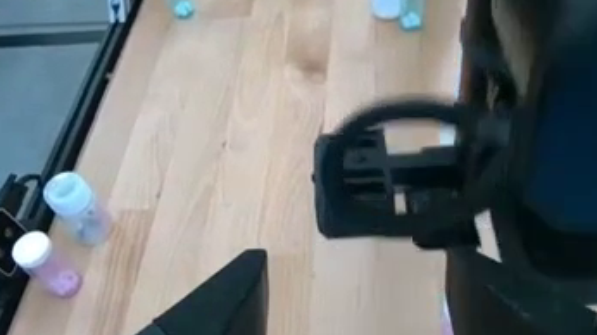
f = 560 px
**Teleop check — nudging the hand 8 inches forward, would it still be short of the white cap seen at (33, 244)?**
Yes.

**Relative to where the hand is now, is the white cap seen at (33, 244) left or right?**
I'd say left.

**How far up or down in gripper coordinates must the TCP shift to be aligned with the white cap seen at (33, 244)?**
Move the gripper 5.2 inches down.

